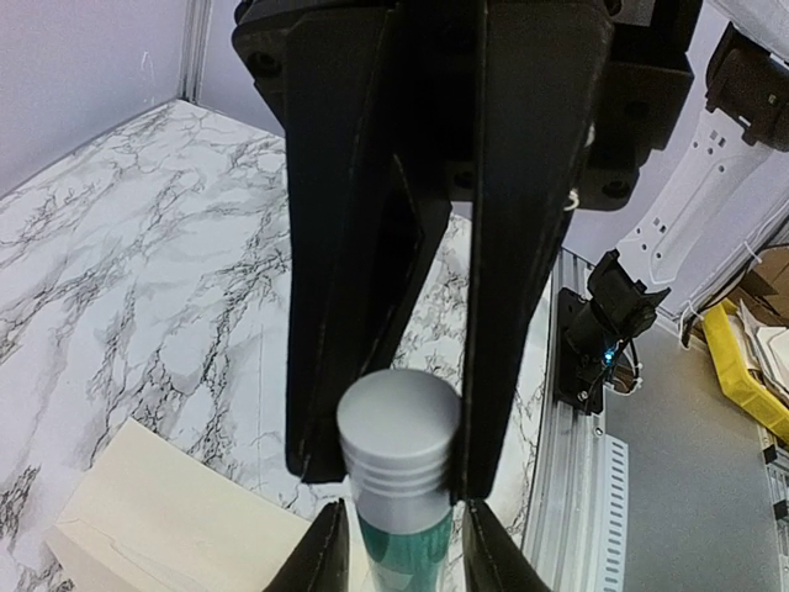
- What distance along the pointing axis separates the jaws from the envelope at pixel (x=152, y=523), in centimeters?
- 8.4 cm.
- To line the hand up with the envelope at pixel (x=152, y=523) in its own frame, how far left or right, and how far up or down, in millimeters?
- 180 mm to the left, 152 mm down.
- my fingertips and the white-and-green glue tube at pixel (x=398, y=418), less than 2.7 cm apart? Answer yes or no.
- No.
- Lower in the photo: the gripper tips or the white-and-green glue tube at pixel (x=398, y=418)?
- The gripper tips.
